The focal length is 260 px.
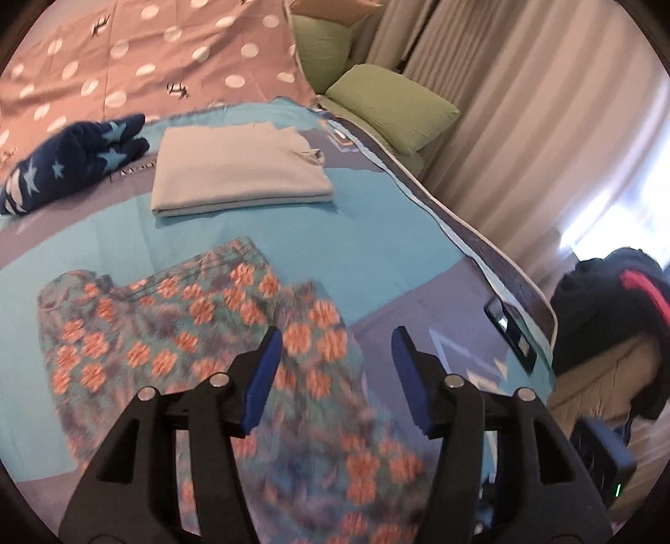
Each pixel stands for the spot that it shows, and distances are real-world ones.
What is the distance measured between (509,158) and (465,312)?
34.10 inches

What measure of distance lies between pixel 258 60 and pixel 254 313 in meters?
0.964

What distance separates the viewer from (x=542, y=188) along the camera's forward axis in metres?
0.748

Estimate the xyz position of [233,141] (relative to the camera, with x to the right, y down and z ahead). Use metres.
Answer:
(-0.148, -0.182, 0.322)

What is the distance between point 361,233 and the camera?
0.326 metres

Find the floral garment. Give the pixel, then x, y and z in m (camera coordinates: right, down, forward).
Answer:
(201, 331), at (-0.099, 0.048, 0.168)

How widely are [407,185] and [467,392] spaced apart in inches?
23.41

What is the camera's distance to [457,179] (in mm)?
1029

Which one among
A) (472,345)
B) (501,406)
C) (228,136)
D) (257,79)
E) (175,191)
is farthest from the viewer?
(257,79)

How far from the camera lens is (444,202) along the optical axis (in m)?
1.130

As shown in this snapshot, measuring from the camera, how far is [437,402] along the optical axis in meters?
0.067

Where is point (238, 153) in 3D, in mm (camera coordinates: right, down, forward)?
(-129, -151, 303)

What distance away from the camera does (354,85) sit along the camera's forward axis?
90.9cm

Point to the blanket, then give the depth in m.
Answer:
[377,234], 0.342 m

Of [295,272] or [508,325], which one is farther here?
[508,325]

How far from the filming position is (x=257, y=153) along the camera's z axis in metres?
0.312

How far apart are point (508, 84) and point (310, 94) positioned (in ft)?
2.588

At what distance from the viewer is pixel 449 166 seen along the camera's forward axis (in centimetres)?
102.3

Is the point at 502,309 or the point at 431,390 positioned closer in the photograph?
the point at 431,390
